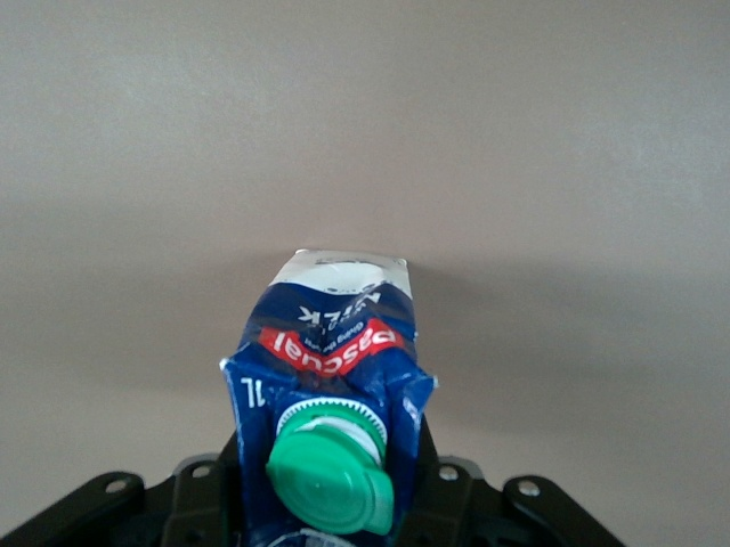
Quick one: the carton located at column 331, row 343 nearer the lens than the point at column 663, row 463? yes
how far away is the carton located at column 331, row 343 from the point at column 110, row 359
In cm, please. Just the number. 24.7
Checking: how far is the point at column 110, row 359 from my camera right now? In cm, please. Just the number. 32.3
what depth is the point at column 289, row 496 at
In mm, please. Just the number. 118
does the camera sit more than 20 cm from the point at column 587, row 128 yes
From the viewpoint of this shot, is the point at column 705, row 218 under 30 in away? yes
